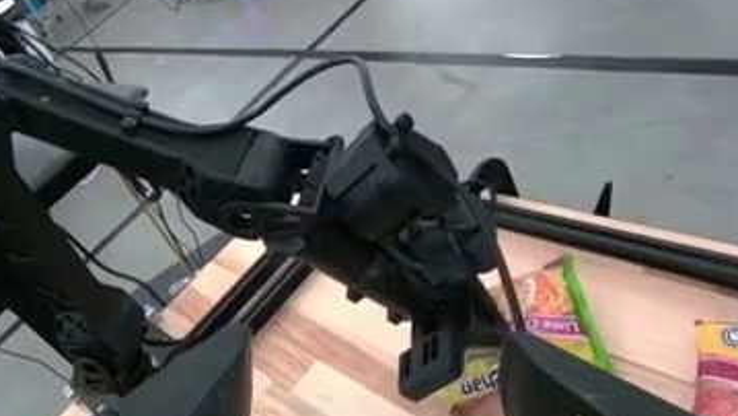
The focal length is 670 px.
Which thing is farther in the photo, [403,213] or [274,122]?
[274,122]

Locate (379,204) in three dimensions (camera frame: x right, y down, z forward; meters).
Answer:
(0.006, -0.002, 0.448)

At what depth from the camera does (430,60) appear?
296.3cm

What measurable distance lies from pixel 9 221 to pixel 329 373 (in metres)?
0.338

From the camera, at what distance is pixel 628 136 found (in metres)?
2.085

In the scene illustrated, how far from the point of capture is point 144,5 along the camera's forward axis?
567.2 centimetres

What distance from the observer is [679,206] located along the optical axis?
180.7 cm

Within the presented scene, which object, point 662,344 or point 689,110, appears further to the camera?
point 689,110

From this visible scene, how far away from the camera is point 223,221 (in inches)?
18.31

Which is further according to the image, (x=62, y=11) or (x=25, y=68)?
(x=62, y=11)

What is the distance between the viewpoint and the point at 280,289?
799 millimetres

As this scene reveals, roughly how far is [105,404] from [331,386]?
0.273 metres

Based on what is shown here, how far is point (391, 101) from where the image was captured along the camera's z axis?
9.330ft

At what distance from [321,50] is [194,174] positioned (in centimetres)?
317.7

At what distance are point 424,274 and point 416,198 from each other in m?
0.080

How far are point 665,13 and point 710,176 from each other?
35.46 inches

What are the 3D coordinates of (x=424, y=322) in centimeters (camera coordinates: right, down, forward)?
(4.2, 8.9, 52.2)

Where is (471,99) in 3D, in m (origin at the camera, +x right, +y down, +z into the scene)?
(0.383, -0.406, 2.607)

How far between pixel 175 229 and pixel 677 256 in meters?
1.634

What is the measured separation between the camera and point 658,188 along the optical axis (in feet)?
6.180

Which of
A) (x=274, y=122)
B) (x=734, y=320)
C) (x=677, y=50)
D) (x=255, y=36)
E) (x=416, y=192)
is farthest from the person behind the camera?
(x=255, y=36)

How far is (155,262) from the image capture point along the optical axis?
264.1 centimetres

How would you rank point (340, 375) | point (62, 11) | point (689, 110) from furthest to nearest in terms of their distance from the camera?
point (62, 11)
point (689, 110)
point (340, 375)
